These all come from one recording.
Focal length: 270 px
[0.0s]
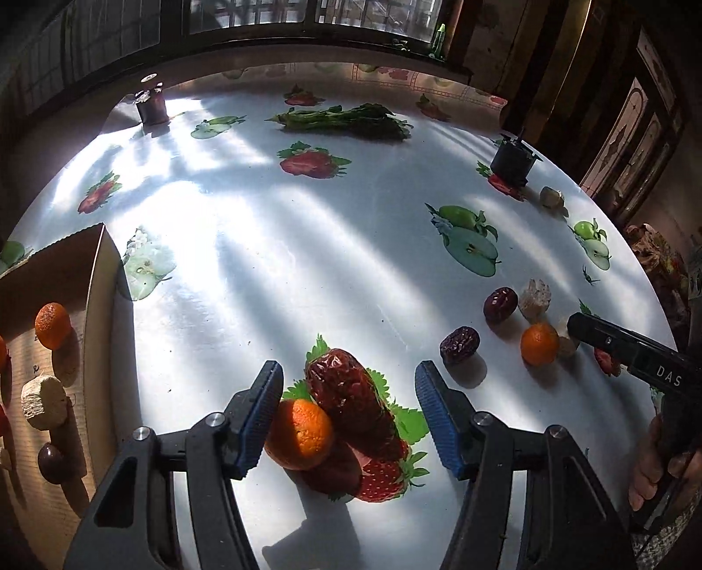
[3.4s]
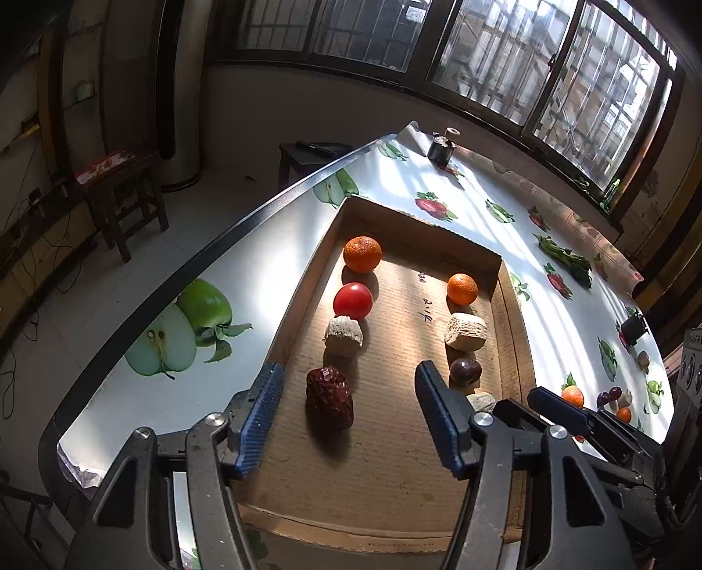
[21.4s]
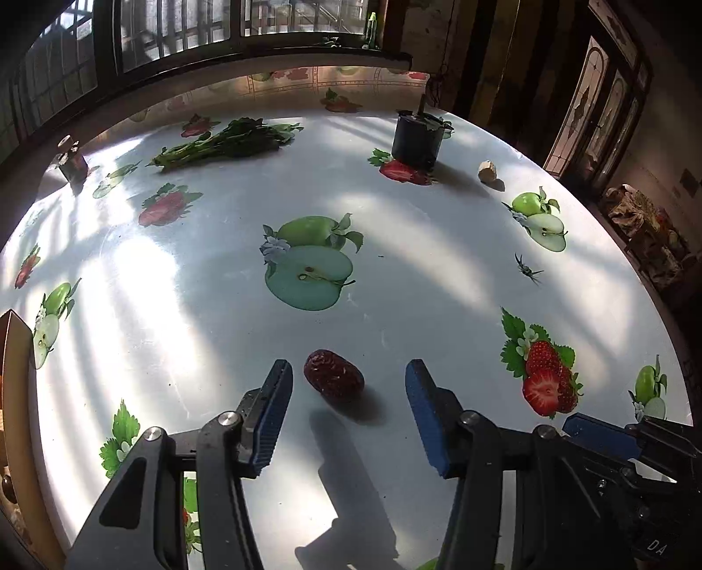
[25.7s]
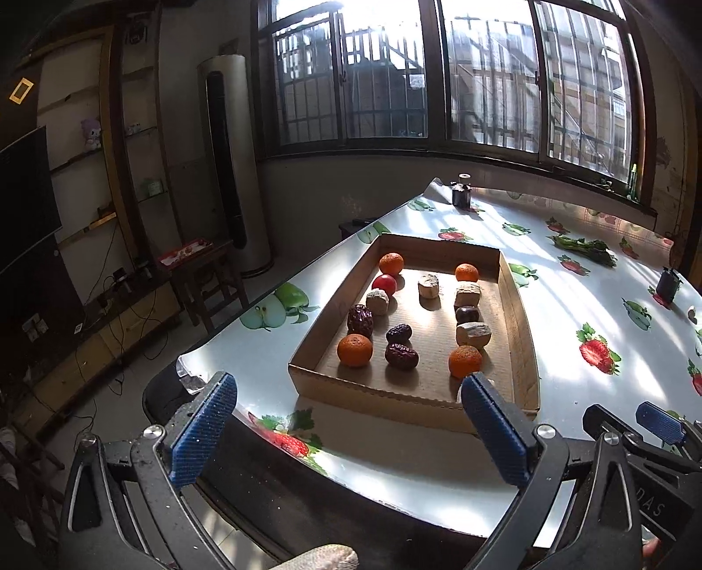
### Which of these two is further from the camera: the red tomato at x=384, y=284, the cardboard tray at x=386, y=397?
red tomato

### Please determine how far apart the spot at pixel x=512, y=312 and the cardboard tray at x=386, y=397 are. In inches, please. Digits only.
7.8

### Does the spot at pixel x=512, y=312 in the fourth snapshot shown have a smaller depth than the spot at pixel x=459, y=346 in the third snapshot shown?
No.

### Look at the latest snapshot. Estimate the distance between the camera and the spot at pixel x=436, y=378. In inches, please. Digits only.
9.1

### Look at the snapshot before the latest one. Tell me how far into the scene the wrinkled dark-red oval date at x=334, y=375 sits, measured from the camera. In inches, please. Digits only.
5.0

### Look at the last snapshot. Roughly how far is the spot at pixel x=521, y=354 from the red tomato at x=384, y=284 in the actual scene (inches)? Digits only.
7.1

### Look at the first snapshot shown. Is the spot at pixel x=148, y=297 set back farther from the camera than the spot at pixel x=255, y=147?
No.

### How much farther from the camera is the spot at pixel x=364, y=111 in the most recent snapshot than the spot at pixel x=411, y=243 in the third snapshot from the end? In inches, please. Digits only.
47.4

